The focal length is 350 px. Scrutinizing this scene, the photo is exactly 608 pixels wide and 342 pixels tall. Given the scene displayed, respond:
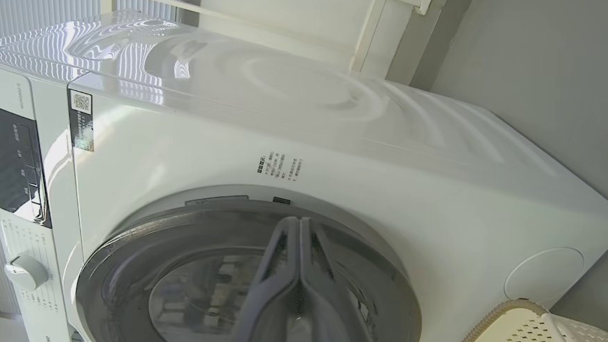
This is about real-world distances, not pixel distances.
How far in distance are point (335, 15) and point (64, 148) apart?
856 millimetres

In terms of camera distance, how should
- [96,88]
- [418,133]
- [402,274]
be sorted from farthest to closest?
1. [418,133]
2. [402,274]
3. [96,88]

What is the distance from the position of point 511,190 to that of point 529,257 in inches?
4.55

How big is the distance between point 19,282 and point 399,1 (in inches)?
42.52

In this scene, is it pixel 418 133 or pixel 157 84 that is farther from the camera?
pixel 418 133

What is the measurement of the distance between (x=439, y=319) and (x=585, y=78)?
44.1cm

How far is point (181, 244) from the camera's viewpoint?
14.83 inches

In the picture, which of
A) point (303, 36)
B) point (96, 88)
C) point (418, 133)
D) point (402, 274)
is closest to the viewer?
point (96, 88)

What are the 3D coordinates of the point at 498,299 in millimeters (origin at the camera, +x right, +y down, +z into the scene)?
(271, 180, 483)

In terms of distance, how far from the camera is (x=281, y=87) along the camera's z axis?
18.23 inches

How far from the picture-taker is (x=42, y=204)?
15.23 inches

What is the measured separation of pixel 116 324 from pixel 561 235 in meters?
0.589

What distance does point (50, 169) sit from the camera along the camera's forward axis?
1.182ft

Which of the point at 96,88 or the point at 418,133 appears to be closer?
the point at 96,88

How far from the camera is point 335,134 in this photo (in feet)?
1.255

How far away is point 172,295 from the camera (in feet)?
1.466

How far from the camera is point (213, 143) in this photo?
0.349m

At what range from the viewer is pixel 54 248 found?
0.421 m

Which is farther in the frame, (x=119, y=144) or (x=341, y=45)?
(x=341, y=45)

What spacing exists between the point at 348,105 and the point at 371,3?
0.656 m

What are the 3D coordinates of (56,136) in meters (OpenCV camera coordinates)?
(-0.257, -0.036, 0.339)

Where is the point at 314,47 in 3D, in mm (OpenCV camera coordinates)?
(32, -378, 1046)

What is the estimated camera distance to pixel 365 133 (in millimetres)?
407
